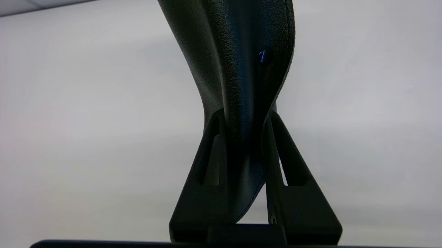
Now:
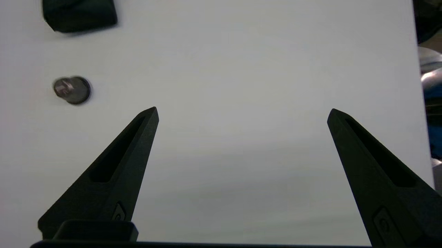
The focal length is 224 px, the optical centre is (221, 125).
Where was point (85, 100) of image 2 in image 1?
out of view
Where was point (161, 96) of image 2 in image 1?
out of view
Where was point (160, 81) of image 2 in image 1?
out of view
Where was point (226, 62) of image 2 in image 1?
out of view
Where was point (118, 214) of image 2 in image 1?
on the gripper
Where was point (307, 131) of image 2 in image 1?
out of view
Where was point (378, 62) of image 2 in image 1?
out of view
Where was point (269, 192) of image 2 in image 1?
out of view
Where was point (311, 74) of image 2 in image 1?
out of view
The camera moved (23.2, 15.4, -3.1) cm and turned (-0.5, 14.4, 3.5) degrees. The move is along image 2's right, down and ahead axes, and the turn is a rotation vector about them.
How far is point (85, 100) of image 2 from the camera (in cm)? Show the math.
Same point in image 1: out of view, so can't triangulate
Depth ≈ 27.4 cm
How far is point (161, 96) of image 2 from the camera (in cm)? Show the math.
Same point in image 1: out of view, so can't triangulate
Depth ≈ 27.9 cm
